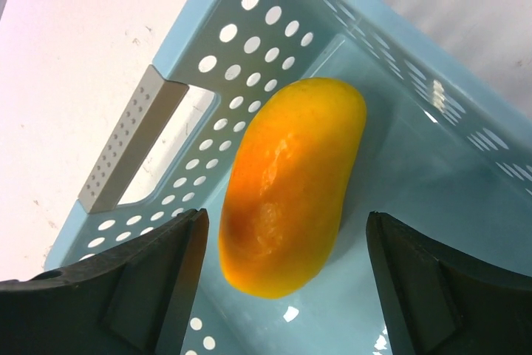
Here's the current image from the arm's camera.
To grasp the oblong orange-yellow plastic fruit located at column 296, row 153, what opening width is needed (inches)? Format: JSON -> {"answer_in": 2.1}
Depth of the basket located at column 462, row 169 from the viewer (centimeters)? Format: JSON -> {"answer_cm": 15.2}
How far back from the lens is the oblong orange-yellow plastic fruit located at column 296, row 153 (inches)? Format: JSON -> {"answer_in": 5.2}
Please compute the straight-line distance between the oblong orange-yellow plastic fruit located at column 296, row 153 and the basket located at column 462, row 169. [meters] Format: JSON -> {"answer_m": 0.082}
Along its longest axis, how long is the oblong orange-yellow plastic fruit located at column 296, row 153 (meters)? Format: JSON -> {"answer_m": 0.105}
